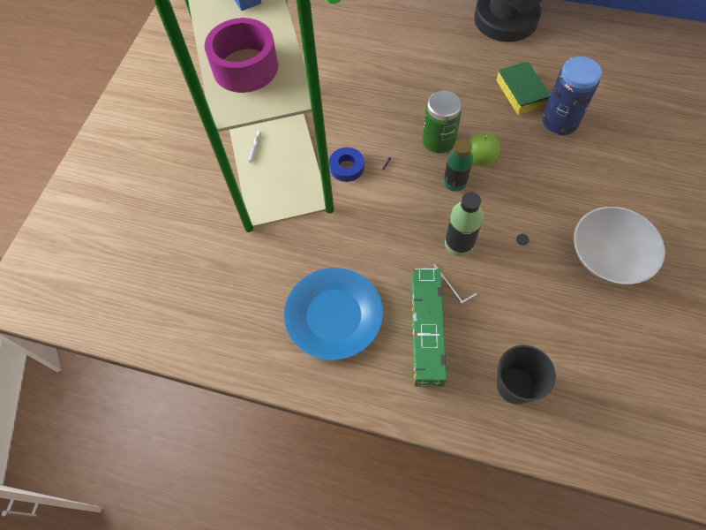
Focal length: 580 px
the surface at 399,458 depth: 163.3 centimetres
the jar at 571,95 depth: 102.3 centimetres
the surface at 206,193 depth: 108.6 centimetres
the cup at 524,374 depth: 90.9 centimetres
